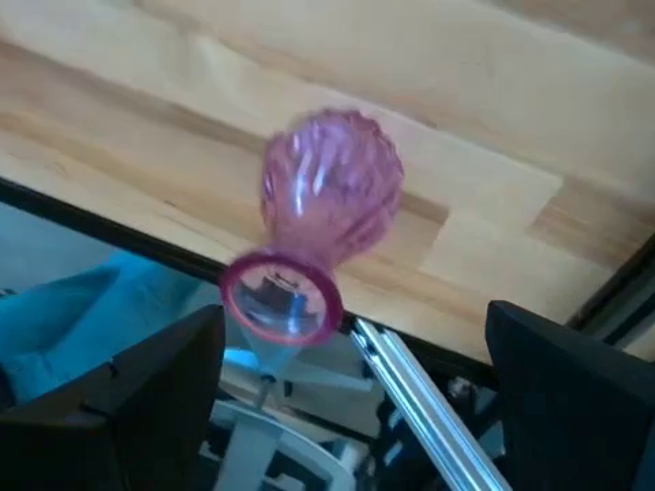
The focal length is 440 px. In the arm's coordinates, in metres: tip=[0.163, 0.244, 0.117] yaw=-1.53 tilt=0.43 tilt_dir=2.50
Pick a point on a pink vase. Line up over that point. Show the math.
Pink vase: at (326, 205)
Going straight down, the gripper lands at: (413, 119)
Error right in the image ~ -0.022 m
Error up in the image ~ -0.004 m
Image right, in the arm's axes = (cos(yaw), sin(yaw)) = (cos(-1.53), sin(-1.53)) = (0.041, -0.999)
Image up, in the arm's axes = (-sin(yaw), cos(yaw)) = (0.999, 0.041)
Move = error right * image right + error up * image up = -0.022 * (0.041, -0.999) + (-0.004) * (0.999, 0.041) = (-0.005, 0.022) m
Goal = tip + move = (0.163, 0.244) + (-0.005, 0.022) = (0.158, 0.266) m
Distance to move = sqrt((-0.005)**2 + 0.022**2) = 0.023 m
Lined up before the move (within 0.02 m)? 0.023 >= 0.02, so no
